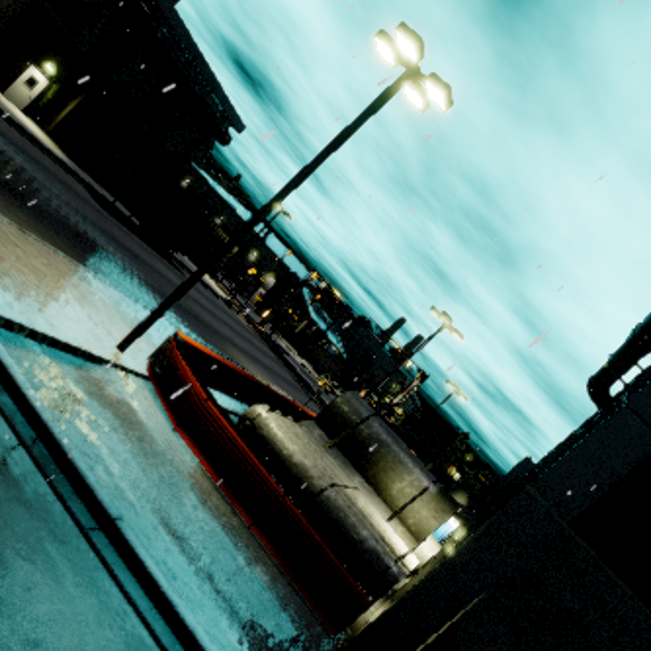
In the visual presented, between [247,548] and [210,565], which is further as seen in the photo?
[247,548]

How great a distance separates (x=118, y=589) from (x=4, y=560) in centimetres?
173

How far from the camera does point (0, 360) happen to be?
956cm

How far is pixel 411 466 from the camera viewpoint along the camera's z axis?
20.6 m

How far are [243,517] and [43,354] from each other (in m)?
5.39

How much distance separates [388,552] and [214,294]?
143 feet

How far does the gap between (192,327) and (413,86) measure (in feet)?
58.0

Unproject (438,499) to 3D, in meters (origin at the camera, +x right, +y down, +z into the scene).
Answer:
(3.69, 5.83, 20.01)

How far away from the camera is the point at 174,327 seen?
81.2 ft

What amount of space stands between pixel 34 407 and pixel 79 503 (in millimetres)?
1707

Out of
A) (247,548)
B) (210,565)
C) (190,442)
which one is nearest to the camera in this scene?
(210,565)

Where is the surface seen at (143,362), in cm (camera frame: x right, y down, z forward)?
(-487, 110, 1658)

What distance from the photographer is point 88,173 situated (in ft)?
143

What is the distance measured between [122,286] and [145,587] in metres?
17.4

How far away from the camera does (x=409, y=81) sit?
1648 centimetres

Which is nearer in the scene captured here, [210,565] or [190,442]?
[210,565]

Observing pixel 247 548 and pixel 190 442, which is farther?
pixel 190 442

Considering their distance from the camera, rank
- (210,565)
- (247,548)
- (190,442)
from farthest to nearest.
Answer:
(190,442) → (247,548) → (210,565)

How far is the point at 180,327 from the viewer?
2574 centimetres

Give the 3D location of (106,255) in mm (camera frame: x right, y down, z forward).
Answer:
(-9097, -2687, 26336)

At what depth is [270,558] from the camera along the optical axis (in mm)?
13093

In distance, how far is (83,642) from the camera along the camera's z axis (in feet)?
20.8

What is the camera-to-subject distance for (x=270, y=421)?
50.6ft
